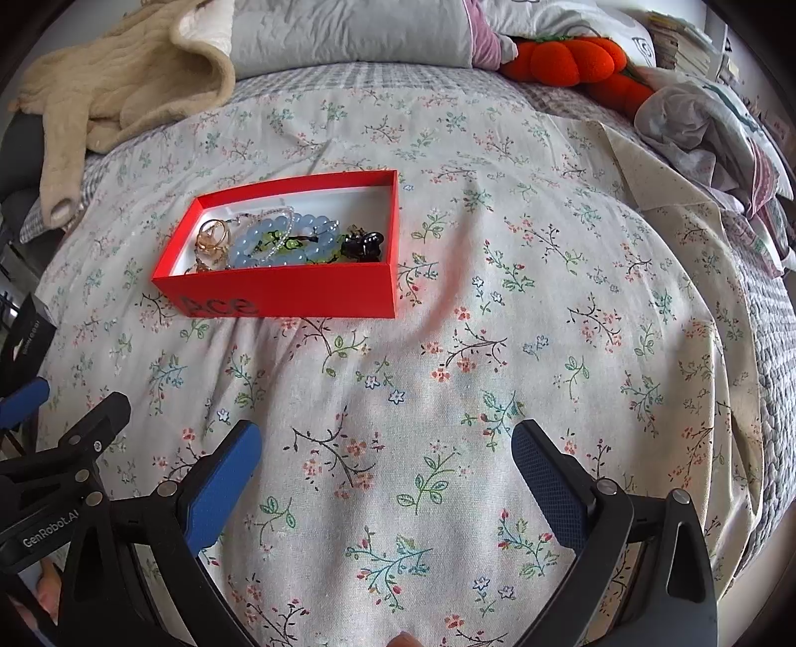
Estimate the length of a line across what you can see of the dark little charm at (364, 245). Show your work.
Physical size ≈ 2.2 cm
Edges: (342, 243), (380, 248)
Apparent size = √((380 - 342)² + (248 - 243)²) = 38 px
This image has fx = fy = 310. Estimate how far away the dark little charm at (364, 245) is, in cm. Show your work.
Distance from the camera = focal length · physical size / apparent size = 310 · 2.2 / 38 = 17.9 cm
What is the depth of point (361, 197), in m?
0.21
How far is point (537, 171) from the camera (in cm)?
32.7
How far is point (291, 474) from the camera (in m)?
0.16
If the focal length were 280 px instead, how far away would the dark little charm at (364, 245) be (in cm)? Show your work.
Distance from the camera = focal length · physical size / apparent size = 280 · 2.2 / 38 = 16.2 cm
